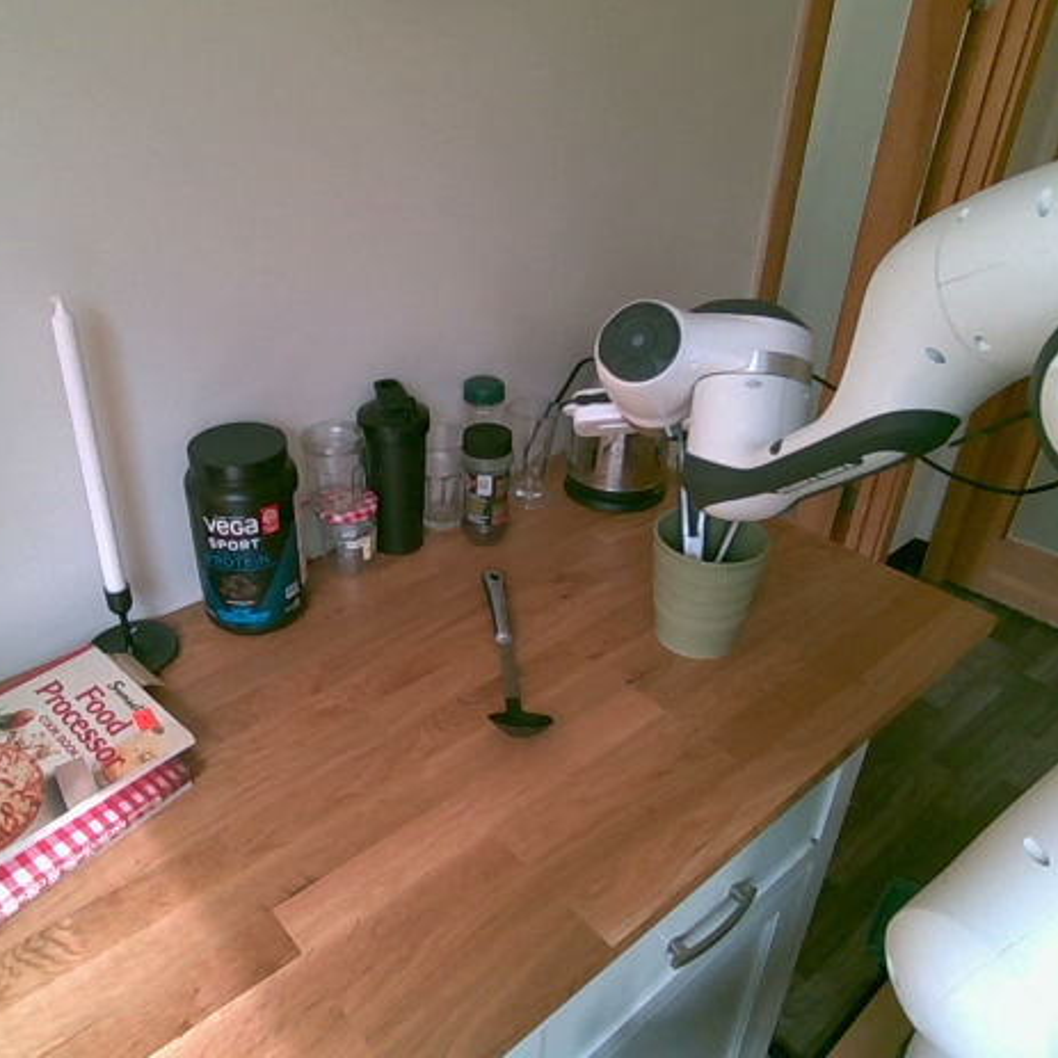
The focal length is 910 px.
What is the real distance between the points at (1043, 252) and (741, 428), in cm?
28.7
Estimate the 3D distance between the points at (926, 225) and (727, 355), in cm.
21.0
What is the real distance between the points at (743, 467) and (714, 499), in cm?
4.0
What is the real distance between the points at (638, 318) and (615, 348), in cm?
2.9
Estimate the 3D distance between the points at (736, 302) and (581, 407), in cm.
20.8
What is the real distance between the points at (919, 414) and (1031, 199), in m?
0.14
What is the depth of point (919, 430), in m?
0.57
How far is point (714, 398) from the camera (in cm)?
74.9
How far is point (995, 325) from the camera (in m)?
0.49
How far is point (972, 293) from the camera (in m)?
0.49
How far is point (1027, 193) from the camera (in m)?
0.47
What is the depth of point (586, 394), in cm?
93.4
